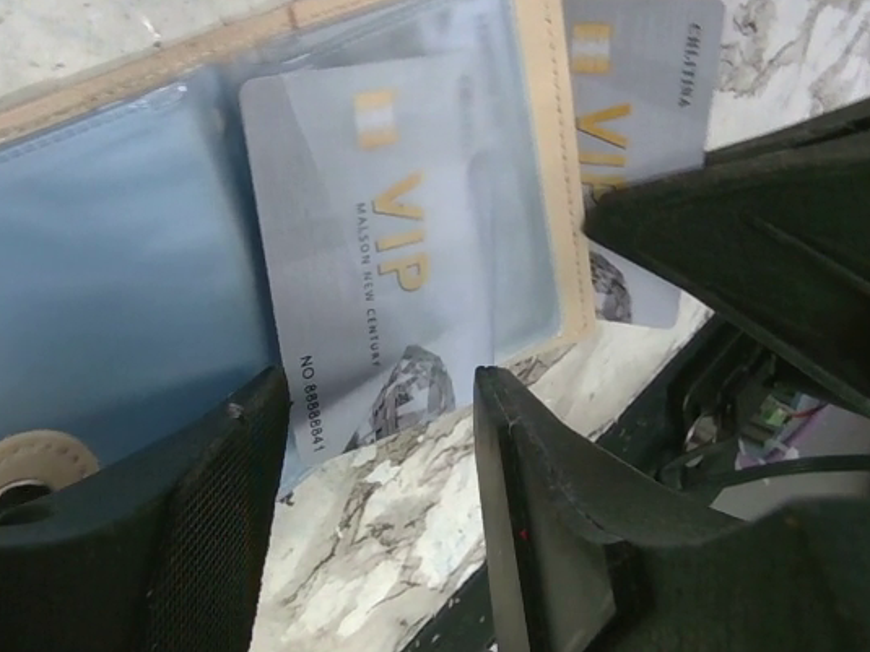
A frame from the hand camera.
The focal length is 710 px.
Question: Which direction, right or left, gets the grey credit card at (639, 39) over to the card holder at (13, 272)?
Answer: left

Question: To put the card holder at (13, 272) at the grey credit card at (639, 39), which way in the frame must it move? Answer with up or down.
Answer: up

